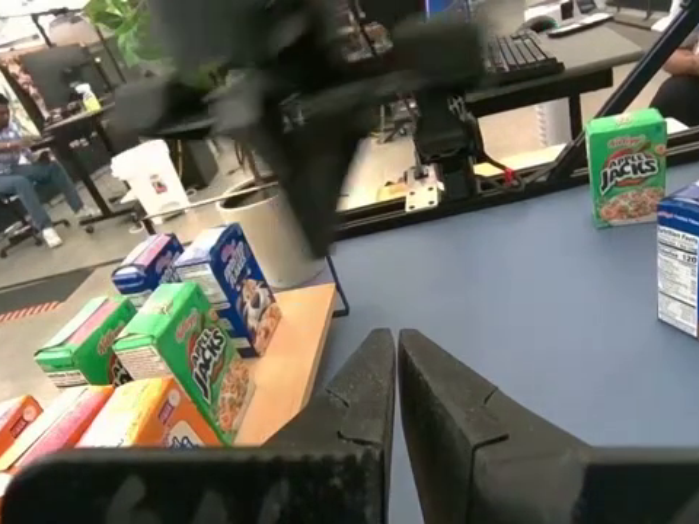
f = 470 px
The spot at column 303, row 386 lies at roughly 0.42 m from the camera.
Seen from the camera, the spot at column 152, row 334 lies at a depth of 0.33 m.
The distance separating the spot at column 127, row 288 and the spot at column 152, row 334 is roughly 0.14 m.
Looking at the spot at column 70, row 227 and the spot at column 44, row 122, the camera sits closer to the spot at column 44, row 122.
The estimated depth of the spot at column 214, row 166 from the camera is 4.36 m.
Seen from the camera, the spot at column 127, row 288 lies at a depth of 0.45 m.
